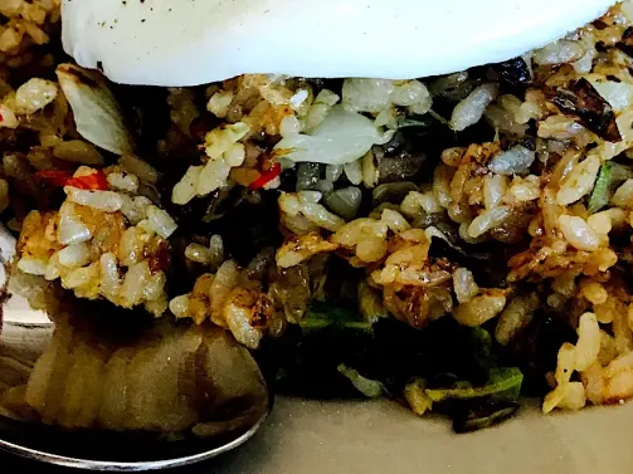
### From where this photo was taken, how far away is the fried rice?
245 millimetres

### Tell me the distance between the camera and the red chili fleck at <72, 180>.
247 millimetres

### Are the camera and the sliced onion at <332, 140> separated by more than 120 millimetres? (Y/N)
Y

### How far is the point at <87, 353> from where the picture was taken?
234 millimetres

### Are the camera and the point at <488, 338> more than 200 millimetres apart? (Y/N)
Y

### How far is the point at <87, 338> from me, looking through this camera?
237 millimetres

